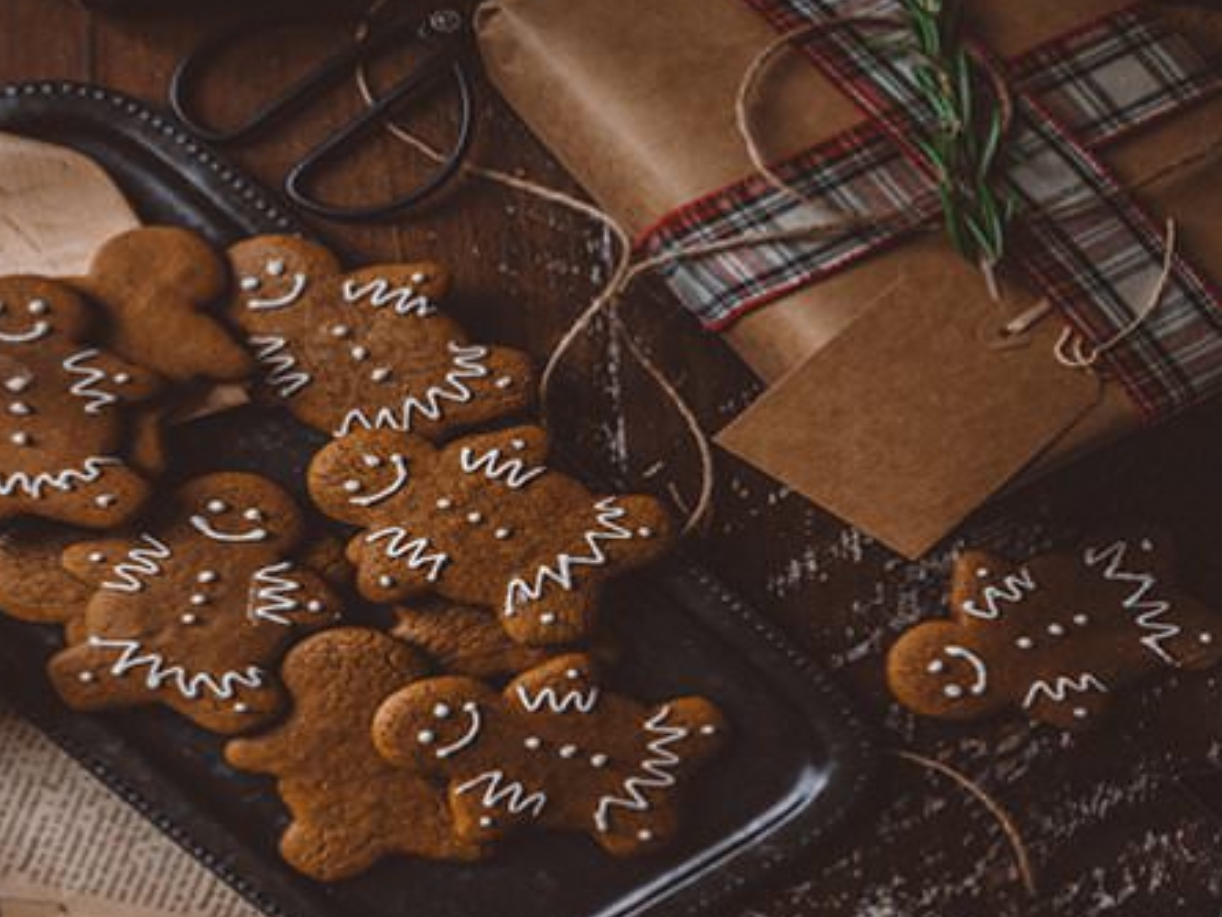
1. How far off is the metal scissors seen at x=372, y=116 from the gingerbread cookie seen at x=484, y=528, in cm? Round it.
12 cm
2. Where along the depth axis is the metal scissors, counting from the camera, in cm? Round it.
66 cm
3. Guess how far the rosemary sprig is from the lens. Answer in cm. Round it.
62 cm
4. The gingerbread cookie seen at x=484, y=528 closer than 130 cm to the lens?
Yes
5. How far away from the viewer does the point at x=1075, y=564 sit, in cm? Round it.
65 cm
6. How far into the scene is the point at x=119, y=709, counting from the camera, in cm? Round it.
64 cm
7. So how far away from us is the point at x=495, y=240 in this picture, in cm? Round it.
67 cm
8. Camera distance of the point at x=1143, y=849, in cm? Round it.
66 cm
